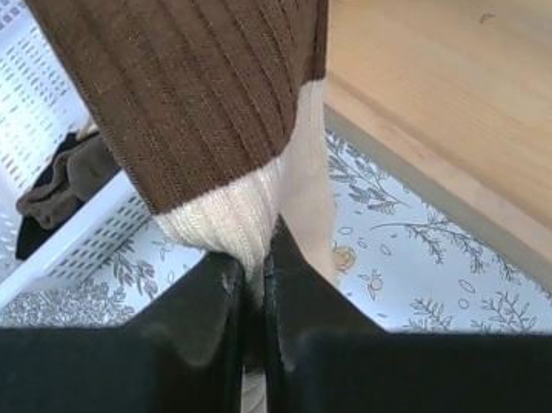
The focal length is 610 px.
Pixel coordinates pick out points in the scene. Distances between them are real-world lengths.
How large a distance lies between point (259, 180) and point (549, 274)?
11.23 inches

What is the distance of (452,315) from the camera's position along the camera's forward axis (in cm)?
38.5

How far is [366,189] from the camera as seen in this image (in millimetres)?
429

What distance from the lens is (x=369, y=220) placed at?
421 millimetres

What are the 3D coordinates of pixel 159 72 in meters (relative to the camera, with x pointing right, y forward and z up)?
(-0.020, 0.103, 0.023)

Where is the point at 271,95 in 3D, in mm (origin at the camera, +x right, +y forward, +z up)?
(-1, 115, 21)

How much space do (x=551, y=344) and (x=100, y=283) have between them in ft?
1.51

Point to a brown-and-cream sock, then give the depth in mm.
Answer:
(171, 2), 103 mm

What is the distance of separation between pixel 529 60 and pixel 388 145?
0.13 metres

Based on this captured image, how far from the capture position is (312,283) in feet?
0.33

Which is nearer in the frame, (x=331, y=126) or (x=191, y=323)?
(x=191, y=323)

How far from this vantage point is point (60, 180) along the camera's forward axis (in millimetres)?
471

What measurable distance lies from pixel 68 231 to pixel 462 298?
24.6 centimetres

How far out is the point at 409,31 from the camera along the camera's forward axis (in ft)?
1.49

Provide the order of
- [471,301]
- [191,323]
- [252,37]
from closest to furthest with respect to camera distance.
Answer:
[191,323], [252,37], [471,301]

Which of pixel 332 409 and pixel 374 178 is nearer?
pixel 332 409

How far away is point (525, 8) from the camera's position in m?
0.43

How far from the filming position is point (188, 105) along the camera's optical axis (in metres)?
0.11
